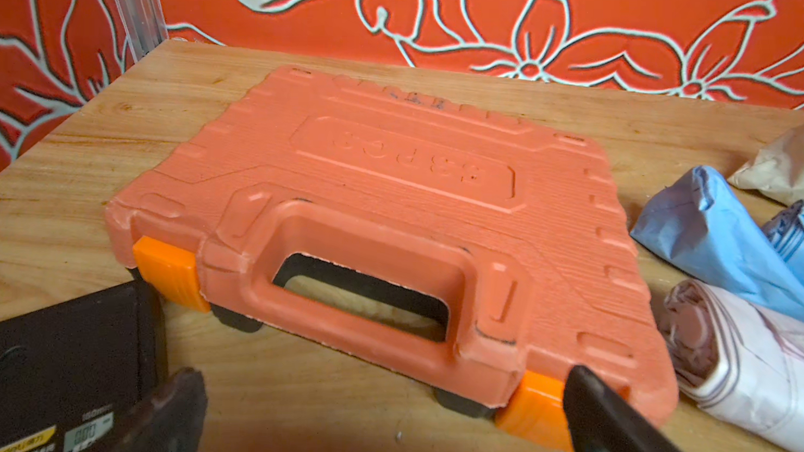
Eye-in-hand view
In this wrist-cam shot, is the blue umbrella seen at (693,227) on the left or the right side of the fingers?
Right.
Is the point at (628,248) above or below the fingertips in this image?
Above.
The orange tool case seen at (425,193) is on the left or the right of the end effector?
Right.
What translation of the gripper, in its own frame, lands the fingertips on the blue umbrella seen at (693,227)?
Right by 199 mm, then down by 44 mm, then forward by 133 mm.
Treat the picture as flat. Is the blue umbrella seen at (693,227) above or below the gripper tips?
Above.
